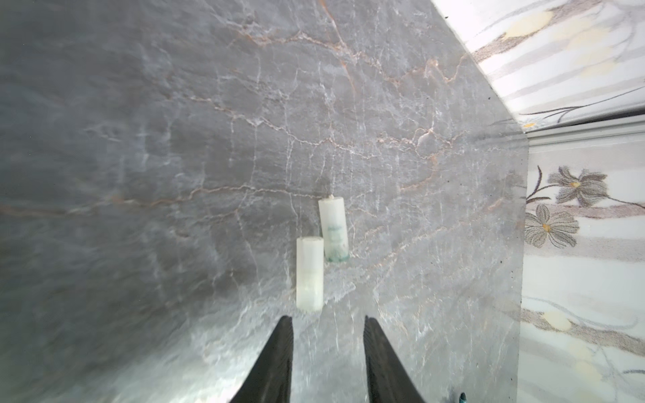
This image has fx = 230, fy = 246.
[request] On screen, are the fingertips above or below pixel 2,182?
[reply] below
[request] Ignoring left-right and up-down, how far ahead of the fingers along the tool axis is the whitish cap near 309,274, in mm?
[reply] approx. 30 mm
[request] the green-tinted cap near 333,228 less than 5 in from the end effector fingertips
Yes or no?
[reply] yes
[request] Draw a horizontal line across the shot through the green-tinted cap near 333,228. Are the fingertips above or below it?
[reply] below
